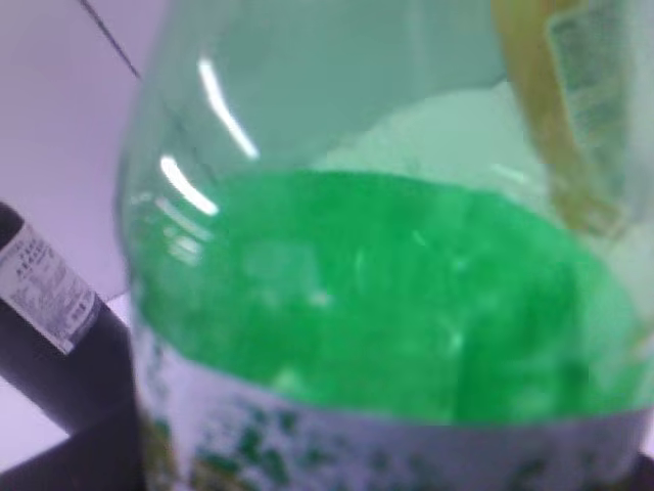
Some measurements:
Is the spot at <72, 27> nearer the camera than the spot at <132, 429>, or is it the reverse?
The spot at <132, 429>.
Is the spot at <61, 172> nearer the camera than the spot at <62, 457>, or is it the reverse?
The spot at <62, 457>.
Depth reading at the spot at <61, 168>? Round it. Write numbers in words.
Thirty-nine centimetres.
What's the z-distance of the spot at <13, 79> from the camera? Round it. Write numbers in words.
Thirty-five centimetres.
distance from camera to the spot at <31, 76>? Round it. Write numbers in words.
Thirty-five centimetres.
